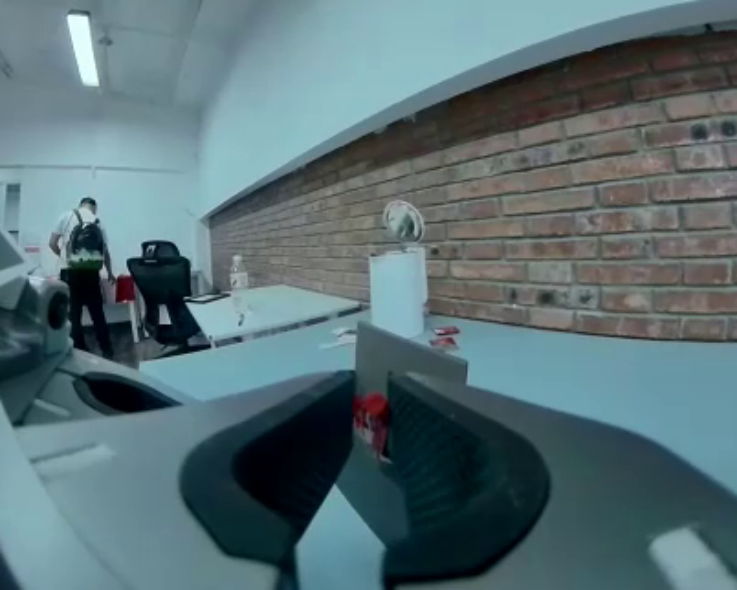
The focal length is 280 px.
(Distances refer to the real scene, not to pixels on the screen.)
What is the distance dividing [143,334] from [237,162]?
2395mm

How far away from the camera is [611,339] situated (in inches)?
19.35

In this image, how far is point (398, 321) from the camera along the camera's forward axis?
2.221 ft

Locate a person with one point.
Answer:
(85, 257)

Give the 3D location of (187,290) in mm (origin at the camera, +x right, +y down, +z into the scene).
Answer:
(-1283, 6, 1784)

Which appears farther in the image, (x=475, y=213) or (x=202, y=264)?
(x=202, y=264)

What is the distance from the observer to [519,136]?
561 millimetres

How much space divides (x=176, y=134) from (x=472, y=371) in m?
4.373

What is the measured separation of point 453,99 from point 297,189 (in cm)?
98.0

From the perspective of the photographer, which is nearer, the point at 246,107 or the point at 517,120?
the point at 517,120

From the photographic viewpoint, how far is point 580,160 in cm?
47.7

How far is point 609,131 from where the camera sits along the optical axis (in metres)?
0.410

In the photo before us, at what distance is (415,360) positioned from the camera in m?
0.246

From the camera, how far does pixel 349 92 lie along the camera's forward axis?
31.88 inches

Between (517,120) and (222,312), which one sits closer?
(517,120)

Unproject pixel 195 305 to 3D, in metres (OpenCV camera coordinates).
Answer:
(-0.799, 0.070, 1.175)

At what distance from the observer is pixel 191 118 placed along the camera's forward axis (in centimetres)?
297.9

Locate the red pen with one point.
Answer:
(371, 420)

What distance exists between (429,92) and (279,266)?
1.367 metres

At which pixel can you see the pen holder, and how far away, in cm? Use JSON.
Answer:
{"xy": [409, 354], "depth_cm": 25.2}
